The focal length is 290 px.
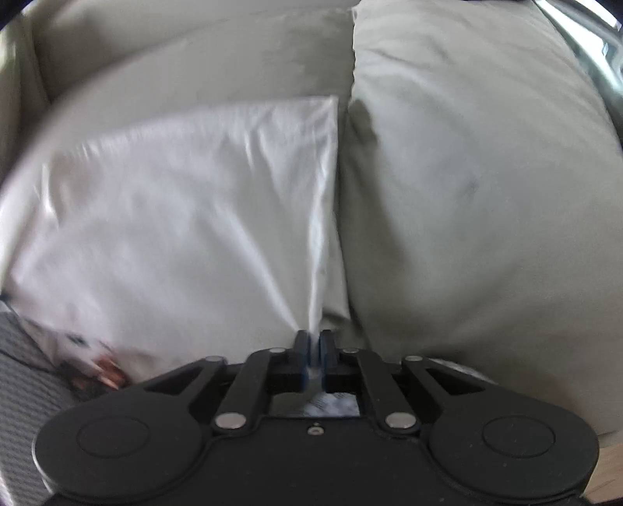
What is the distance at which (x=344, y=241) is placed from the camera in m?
0.20

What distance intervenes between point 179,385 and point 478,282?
0.495ft

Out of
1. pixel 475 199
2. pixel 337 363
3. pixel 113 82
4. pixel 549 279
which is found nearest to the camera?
pixel 337 363

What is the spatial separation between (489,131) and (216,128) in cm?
24.0

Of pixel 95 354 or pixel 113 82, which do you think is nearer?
pixel 95 354

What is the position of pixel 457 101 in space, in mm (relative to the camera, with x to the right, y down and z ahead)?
(106, -128, 174)

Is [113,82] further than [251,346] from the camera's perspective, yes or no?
Yes

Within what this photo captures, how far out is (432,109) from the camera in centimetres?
18.2

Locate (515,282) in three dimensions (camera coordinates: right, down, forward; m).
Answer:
(0.110, 0.007, 0.134)

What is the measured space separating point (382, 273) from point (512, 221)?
0.09 metres

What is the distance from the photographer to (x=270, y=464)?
0.04 metres

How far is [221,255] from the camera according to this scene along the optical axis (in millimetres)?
188

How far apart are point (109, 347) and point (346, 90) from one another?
32.9cm

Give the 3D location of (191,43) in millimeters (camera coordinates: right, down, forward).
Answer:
(-210, -377, 334)

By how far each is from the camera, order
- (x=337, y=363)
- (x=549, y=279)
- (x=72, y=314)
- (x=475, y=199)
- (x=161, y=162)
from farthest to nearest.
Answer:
(x=161, y=162), (x=72, y=314), (x=475, y=199), (x=549, y=279), (x=337, y=363)

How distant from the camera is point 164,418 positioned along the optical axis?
5.2 centimetres

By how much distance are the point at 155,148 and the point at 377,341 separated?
0.28 meters

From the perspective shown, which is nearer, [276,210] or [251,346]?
[251,346]

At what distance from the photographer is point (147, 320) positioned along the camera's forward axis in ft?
0.59

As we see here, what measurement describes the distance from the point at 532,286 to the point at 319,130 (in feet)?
0.61

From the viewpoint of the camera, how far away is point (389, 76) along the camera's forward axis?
21.2 centimetres

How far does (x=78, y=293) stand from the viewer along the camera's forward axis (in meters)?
0.19

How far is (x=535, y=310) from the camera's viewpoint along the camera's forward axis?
12.5cm
